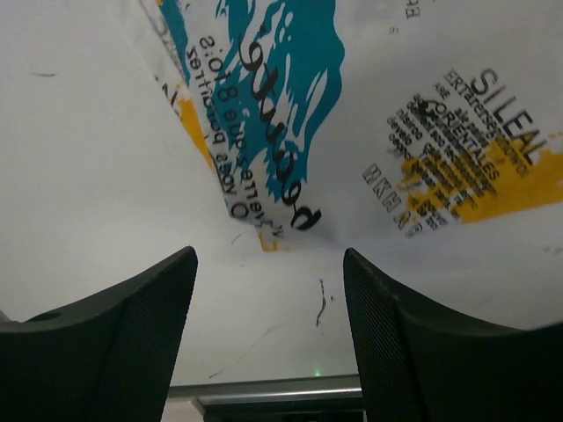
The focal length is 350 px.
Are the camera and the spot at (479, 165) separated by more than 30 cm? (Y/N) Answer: N
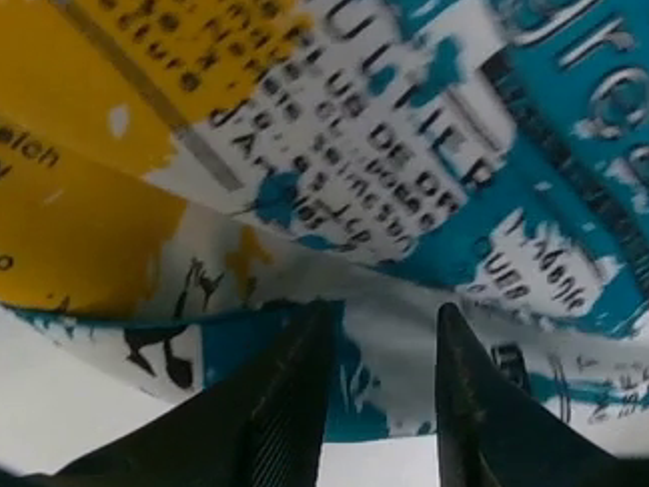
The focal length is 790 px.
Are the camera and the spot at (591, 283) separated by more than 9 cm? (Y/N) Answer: Y
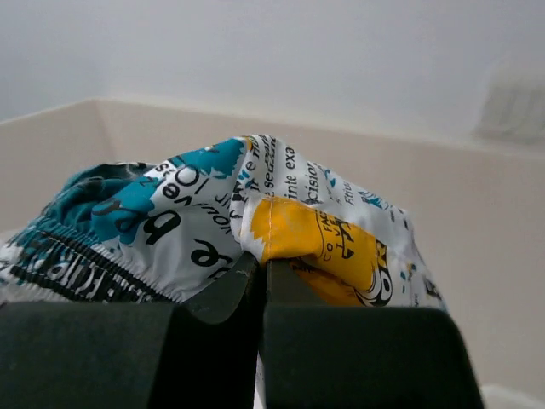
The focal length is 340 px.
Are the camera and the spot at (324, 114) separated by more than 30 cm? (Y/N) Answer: Y
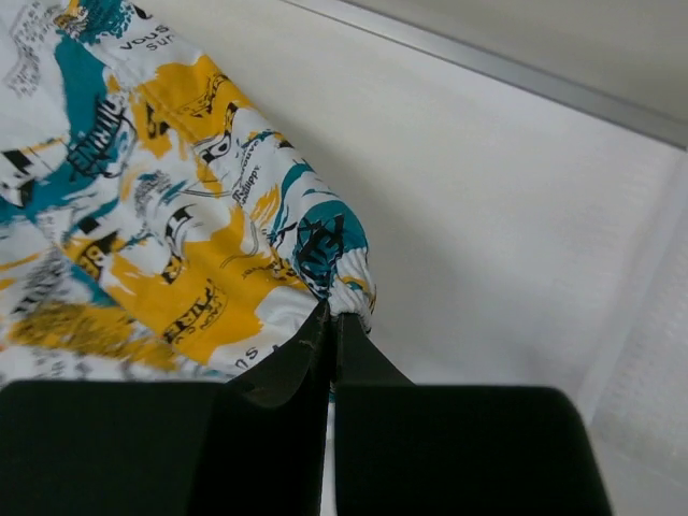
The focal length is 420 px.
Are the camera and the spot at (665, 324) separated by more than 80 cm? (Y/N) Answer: N
